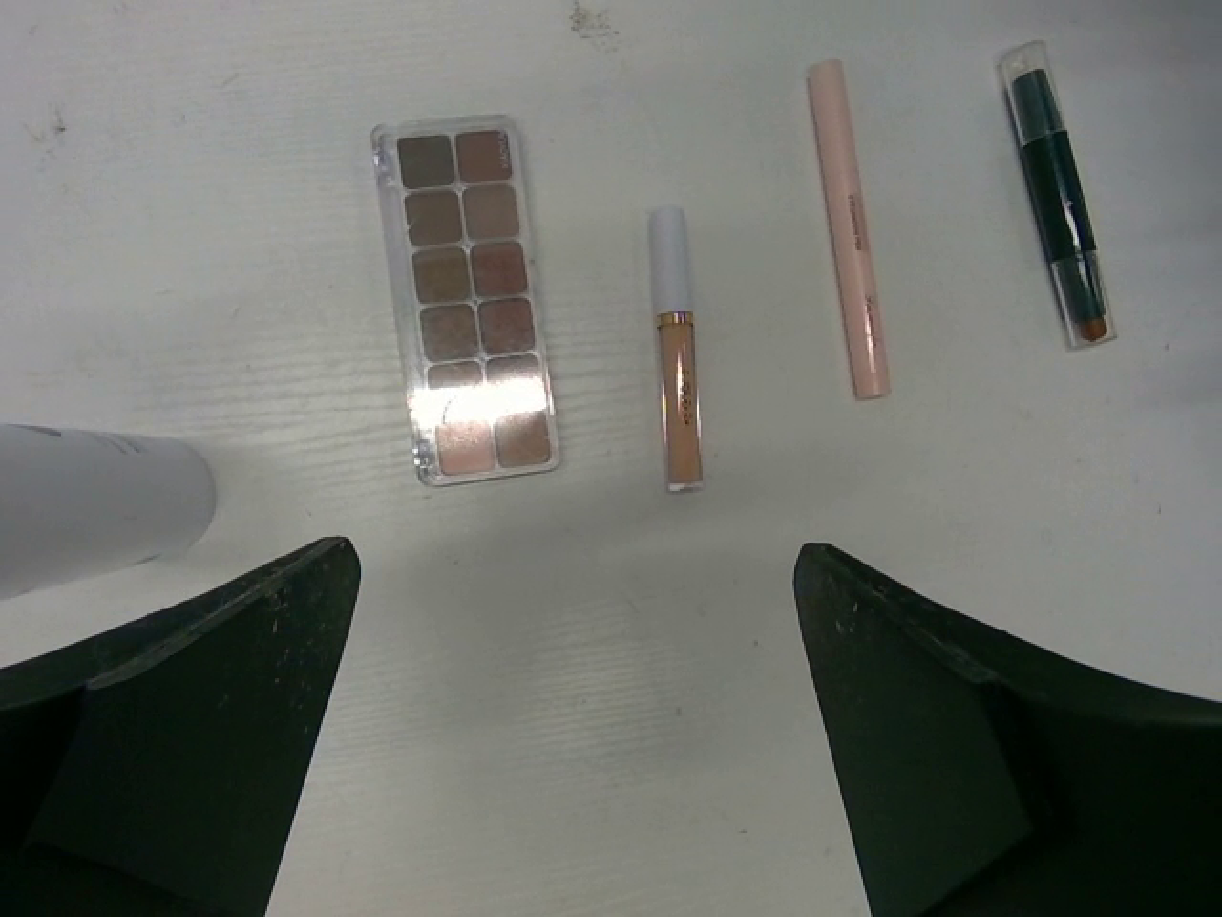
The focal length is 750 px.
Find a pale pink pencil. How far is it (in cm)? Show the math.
Pixel: (825, 77)
Opposite edges: (823, 61), (873, 395)
Apparent size = √((873 − 823)² + (395 − 61)²) = 338 px
Physical size ≈ 13.2 cm
Distance = focal length × physical size / apparent size = 750 × 13.2 / 338 = 29.3 cm
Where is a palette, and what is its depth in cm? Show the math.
Pixel: (451, 190)
Opposite edges: (443, 120), (489, 478)
Apparent size = √((489 − 443)² + (478 − 120)²) = 361 px
Physical size ≈ 13.3 cm
Distance = focal length × physical size / apparent size = 750 × 13.3 / 361 = 27.6 cm
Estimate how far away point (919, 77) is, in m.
0.297
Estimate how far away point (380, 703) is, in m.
0.273
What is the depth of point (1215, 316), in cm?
31.4
